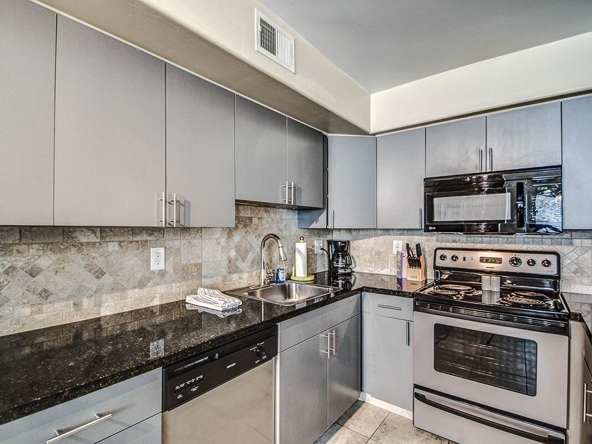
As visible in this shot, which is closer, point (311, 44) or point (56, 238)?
point (56, 238)

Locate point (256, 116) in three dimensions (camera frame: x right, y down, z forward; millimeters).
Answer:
(-250, -665, 1918)

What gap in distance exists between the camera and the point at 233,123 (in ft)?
5.76

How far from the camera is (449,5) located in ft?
5.28

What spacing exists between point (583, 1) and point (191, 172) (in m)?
2.16

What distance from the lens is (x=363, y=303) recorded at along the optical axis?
237 cm

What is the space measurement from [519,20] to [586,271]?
1661mm

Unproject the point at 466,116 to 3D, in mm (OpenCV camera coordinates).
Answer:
(1251, -776, 2300)

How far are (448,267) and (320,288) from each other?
1084 mm

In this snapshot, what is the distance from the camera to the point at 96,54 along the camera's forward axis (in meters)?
1.18

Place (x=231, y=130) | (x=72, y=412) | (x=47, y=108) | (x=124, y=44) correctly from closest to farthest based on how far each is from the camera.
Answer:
1. (x=72, y=412)
2. (x=47, y=108)
3. (x=124, y=44)
4. (x=231, y=130)

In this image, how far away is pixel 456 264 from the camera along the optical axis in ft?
8.18

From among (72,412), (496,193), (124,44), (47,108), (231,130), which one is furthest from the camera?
(496,193)

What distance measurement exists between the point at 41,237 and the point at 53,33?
2.65 ft

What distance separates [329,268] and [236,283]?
1181mm

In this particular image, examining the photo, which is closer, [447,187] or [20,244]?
[20,244]

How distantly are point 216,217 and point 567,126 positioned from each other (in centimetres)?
223

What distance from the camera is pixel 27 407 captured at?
74cm

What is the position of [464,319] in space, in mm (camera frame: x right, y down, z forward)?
(1025, 599, 1915)

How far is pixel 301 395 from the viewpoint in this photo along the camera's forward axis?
175 centimetres

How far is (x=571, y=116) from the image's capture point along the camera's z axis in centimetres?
197

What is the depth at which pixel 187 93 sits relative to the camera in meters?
1.51

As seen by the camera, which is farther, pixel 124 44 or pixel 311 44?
pixel 311 44
